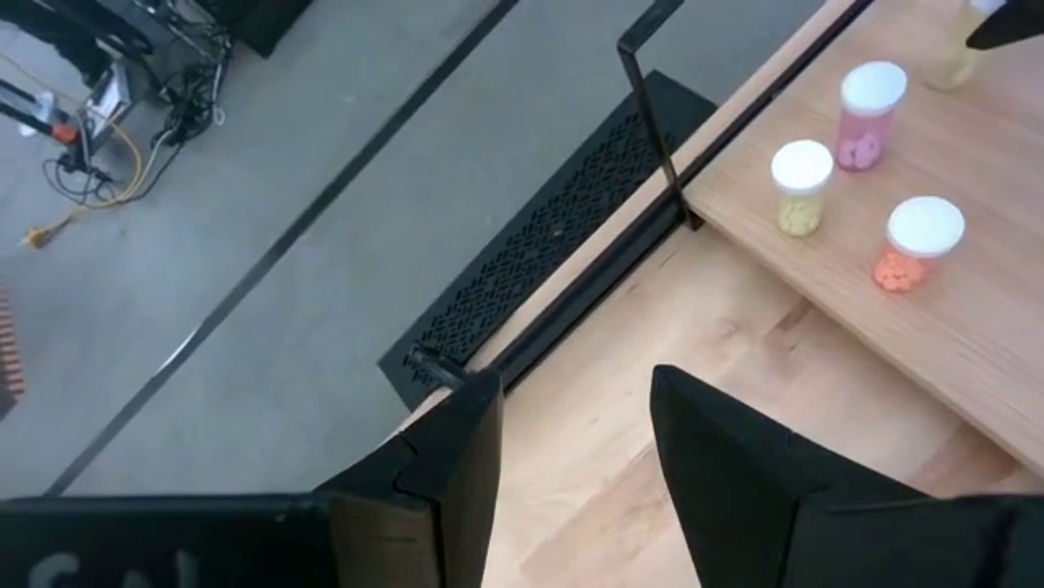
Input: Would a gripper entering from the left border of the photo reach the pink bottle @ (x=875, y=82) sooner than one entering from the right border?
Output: No
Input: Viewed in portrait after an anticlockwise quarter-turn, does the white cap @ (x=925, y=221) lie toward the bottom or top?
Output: Top
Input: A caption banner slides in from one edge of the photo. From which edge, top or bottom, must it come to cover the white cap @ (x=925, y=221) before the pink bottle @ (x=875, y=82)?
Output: Bottom
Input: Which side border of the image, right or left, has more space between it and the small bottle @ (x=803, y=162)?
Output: Left
